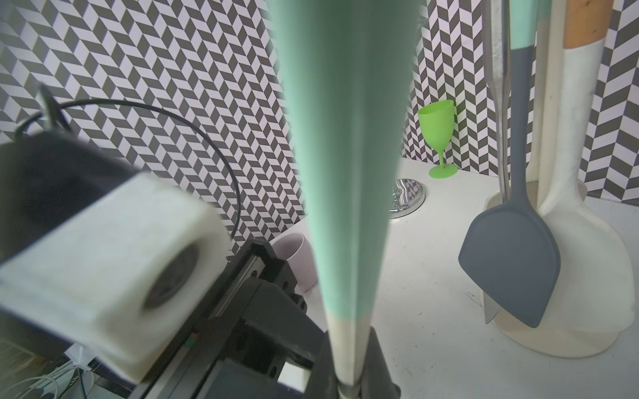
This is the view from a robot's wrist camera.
Between the surface at column 573, row 378 and the surface at column 425, row 158, the nearer to the camera turns out to be the surface at column 573, row 378.
For the surface at column 585, row 48 versus the surface at column 564, row 268, closer to the camera is the surface at column 585, row 48.
Depth-wise, the surface at column 421, row 116 exceeds the surface at column 576, row 317 by 0.332 m.
The distance from the camera to the surface at column 260, row 45 is 0.548 m.
In the real scene, the surface at column 576, row 317 and the surface at column 573, row 378 are separated by 0.069 m, point to point.
From the surface at column 564, row 268 to the surface at column 421, row 116 it is 0.430 m.
Measured point to point, the surface at column 260, row 45 and the surface at column 425, row 158 are 0.535 m apart.
